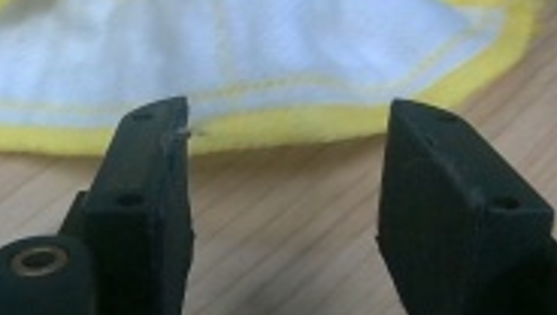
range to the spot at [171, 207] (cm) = 8
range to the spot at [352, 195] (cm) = 14
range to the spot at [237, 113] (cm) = 13
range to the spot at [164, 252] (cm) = 7
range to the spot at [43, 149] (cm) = 14
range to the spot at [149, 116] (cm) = 9
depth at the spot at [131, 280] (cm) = 7
